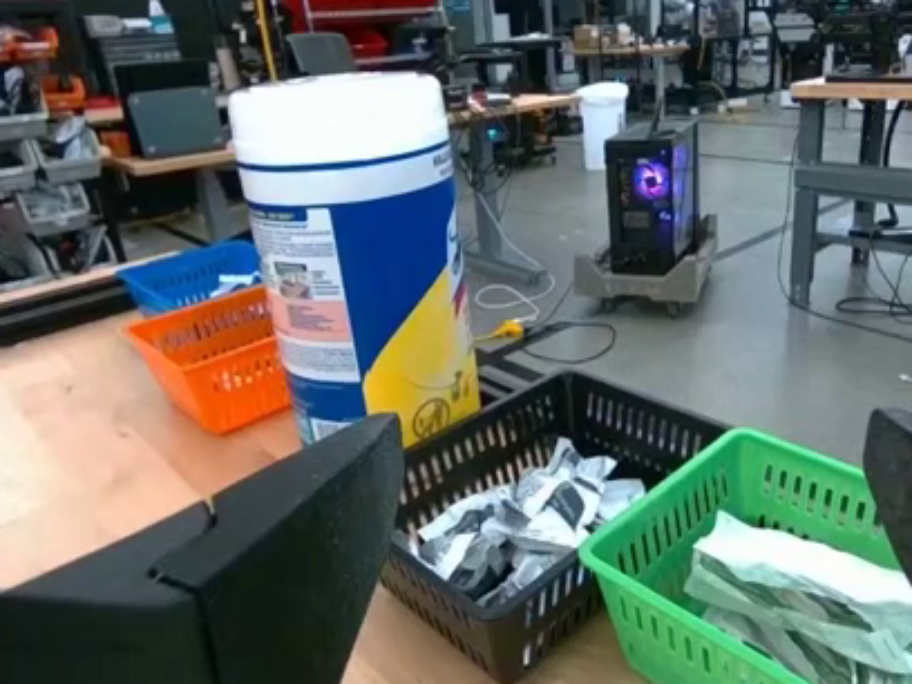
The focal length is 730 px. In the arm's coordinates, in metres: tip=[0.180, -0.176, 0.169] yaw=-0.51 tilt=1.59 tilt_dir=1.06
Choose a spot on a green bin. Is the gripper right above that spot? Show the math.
Green bin: pixel (785, 488)
Going straight down, the gripper lands: below the picture
Offset right in the picture ≈ 0.079 m
Offset up in the picture ≈ 0.174 m
Picture right, in the arm's axes = (cos(yaw), sin(yaw)) = (cos(-0.51), sin(-0.51)) = (0.873, -0.488)
Picture up, in the arm's axes = (-sin(yaw), cos(yaw)) = (0.488, 0.873)
Move = offset right × picture right + offset up × picture up = 0.079 × (0.873, -0.488) + 0.174 × (0.488, 0.873) = (0.154, 0.113) m
Goal = tip + move = (0.180, -0.176) + (0.154, 0.113) = (0.334, -0.063) m
Length of the move = √(0.154² + 0.113²) = 0.191 m
Lined up (within 0.02 m)? 0.191 ≥ 0.02, so no
